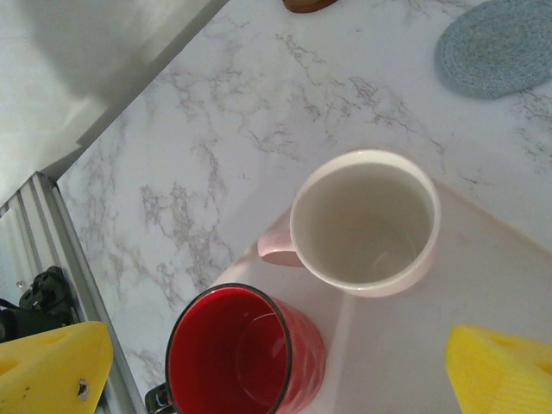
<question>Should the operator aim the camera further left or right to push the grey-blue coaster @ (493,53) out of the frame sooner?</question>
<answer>left</answer>
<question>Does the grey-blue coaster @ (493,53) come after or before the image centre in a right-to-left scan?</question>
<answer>before</answer>
